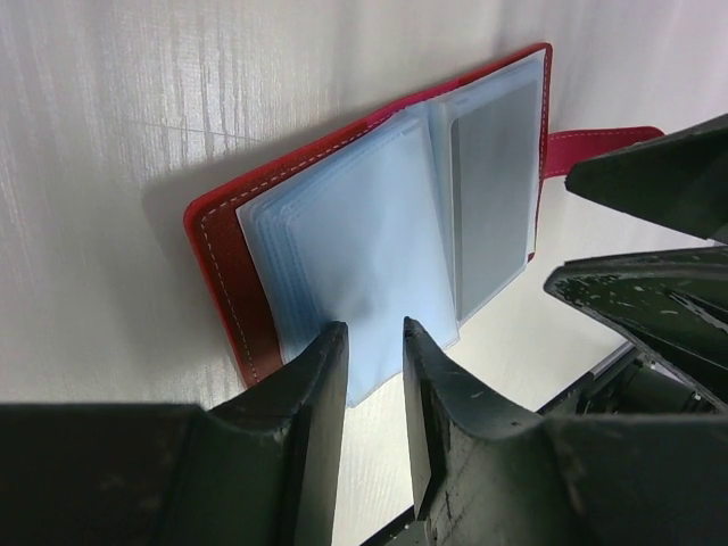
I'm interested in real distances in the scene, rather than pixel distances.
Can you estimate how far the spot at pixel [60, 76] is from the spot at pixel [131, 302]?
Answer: roughly 0.050 meters
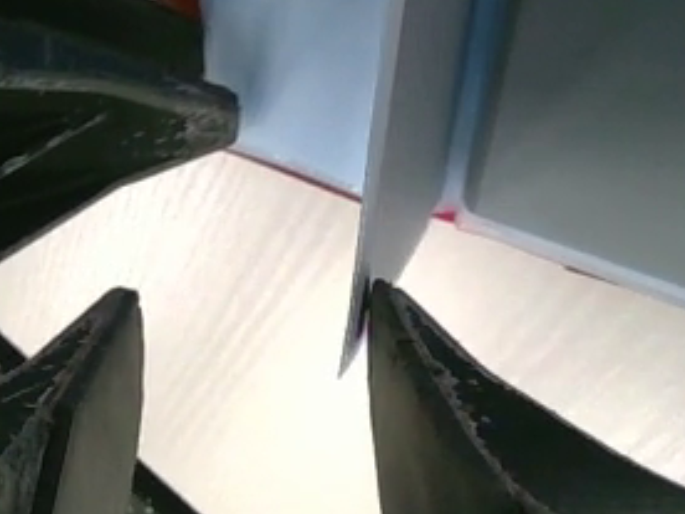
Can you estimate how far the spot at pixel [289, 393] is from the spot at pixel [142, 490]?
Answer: roughly 0.084 meters
